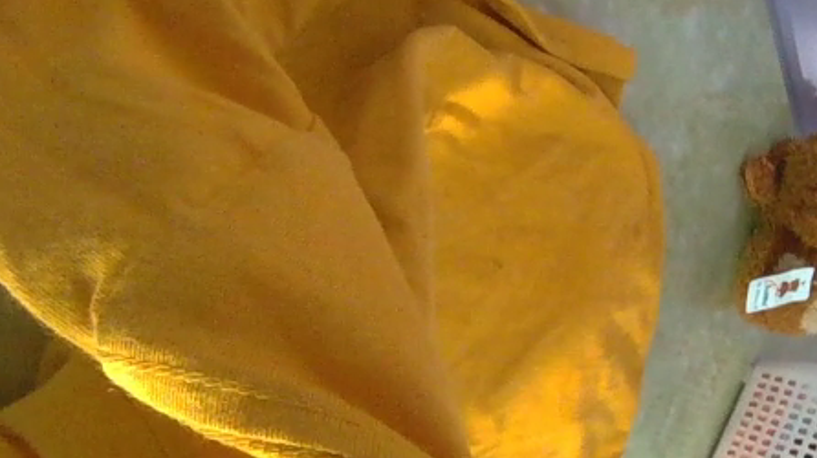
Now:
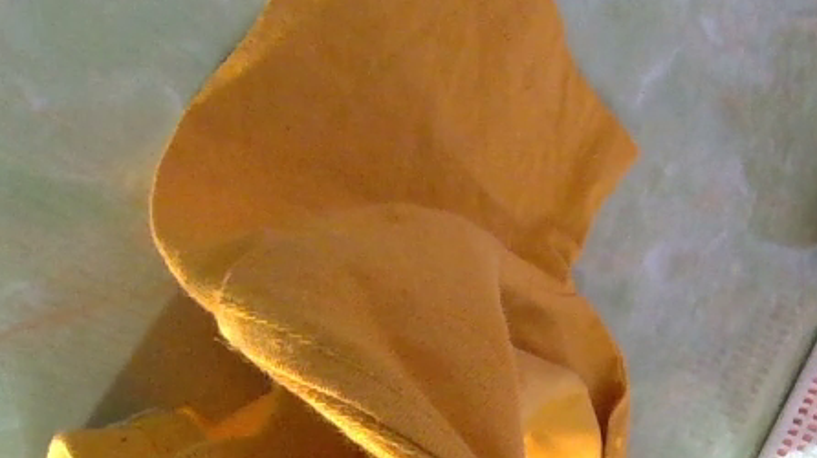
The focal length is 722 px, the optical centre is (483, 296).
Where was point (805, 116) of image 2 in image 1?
[694, 197]
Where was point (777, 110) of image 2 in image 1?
[663, 196]
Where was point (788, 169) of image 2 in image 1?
[683, 244]
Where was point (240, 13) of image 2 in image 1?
hidden
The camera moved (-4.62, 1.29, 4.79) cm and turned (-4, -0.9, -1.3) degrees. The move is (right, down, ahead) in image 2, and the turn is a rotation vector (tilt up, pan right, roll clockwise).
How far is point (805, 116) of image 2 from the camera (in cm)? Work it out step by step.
In image 1: (694, 197)
Lens distortion: small
Without the rotation = (694, 197) rotated by (4, 0.9, 1.3) degrees = (712, 150)
Shift in x = 712 - 805 = -93 px
Pixels from centre = 712 - 483 = 229 px
Depth = (focal length * move right - pixels from centre * move ahead) / shift = (722 * (-4.62) - 229 * 4.79) / (-93) = (-3335.64 - 1096.91) / (-93) = -4432.55 / (-93) = 47.7 cm
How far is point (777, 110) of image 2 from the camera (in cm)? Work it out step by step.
In image 1: (663, 196)
Lens distortion: small
Without the rotation = (663, 196) rotated by (4, 0.9, 1.3) degrees = (680, 148)
Shift in x = 680 - 777 = -97 px
Pixels from centre = 680 - 483 = 197 px
Depth = (focal length * move right - pixels from centre * move ahead) / shift = (722 * (-4.62) - 197 * 4.79) / (-97) = (-3335.64 - 943.63) / (-97) = -4279.27 / (-97) = 44.1 cm
